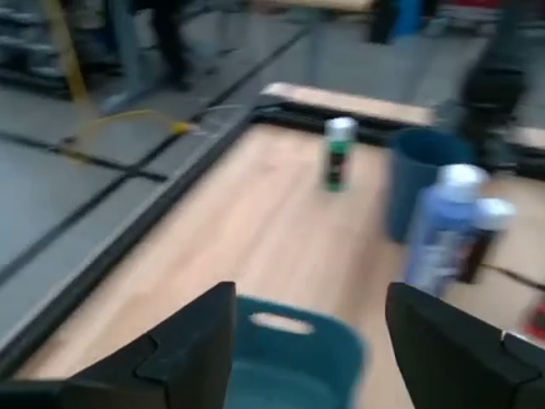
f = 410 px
- What sign is the dark blue cup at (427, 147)'s horizontal offset from centre if rightward counts as positive, negative or positive?
a. positive
b. negative
- a.
- If I flick the white cap at (460, 178) sideways toward whichever left-or-right border of the image is farthest, does it go right or left?
a. left
b. right
- a.
- Gust hitting the dark blue cup on its outward-facing side: would it move right or left in the photo?
a. left
b. right
- a.
